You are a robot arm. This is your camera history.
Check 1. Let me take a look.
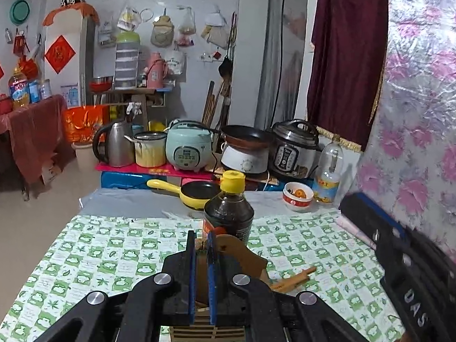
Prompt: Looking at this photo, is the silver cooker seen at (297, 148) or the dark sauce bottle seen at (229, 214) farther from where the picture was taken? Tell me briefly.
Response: The silver cooker, I'd say.

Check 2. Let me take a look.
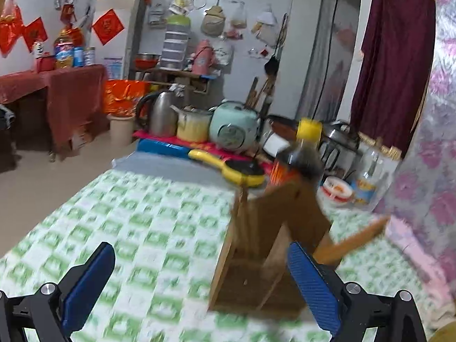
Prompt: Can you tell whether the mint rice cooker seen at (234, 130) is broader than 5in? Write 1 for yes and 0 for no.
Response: 1

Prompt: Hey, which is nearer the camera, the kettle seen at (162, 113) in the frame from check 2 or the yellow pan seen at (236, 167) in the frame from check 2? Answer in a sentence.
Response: The yellow pan is closest.

